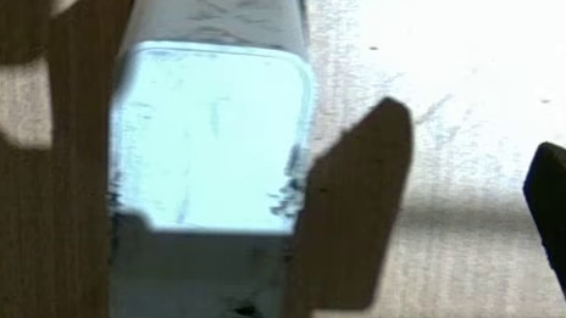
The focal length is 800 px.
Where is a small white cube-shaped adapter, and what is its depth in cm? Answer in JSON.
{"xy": [211, 99], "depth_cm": 12.1}
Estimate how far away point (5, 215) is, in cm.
18.8
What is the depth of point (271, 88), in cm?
12.0
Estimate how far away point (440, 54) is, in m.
0.179
